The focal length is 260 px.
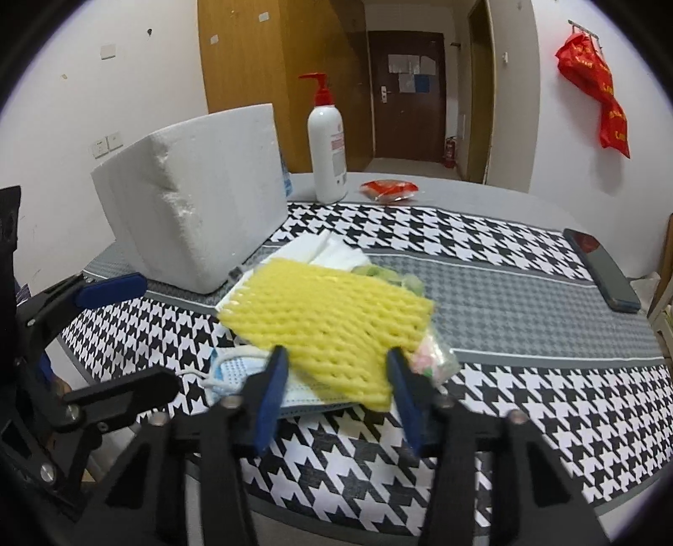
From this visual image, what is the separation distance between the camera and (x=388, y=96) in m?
2.793

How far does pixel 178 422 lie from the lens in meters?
0.065

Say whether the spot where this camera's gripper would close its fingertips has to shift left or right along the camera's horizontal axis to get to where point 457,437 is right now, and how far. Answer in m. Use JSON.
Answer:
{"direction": "right", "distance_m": 0.033}

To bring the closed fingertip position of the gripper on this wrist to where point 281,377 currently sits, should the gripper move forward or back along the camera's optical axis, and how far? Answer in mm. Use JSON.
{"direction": "back", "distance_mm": 30}

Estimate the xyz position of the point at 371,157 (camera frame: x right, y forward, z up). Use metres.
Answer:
(0.484, 3.247, 1.793)

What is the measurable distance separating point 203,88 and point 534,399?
189.9cm

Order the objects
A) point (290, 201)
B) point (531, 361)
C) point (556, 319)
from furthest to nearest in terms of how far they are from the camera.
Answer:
point (290, 201) → point (556, 319) → point (531, 361)

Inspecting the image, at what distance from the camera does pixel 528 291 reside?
197mm

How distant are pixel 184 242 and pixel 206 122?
107mm

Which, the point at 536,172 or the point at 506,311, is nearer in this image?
the point at 506,311

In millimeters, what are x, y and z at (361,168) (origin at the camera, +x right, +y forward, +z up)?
(298, 2825, 1400)

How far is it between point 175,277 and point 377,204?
0.915 feet

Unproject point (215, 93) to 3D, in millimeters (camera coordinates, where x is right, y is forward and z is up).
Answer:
(-746, 1121, 1187)

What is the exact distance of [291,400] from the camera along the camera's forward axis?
113mm

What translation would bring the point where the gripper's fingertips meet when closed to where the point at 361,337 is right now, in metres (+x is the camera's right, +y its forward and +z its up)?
(0.010, -0.010, 0.012)

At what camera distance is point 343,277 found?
15.2 cm

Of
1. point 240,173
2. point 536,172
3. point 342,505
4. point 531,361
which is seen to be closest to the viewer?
point 342,505

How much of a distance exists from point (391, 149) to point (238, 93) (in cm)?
273.6

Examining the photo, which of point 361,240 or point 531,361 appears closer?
point 531,361

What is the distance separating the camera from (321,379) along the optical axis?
4.25 inches

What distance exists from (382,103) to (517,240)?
363.9 cm

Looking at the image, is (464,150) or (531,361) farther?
(464,150)

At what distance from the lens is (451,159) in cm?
294.9

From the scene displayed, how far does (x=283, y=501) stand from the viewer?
3.86 inches

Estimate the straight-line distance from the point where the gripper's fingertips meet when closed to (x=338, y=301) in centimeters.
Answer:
2.9

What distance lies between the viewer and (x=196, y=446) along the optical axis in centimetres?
6.0

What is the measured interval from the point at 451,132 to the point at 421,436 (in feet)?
12.738
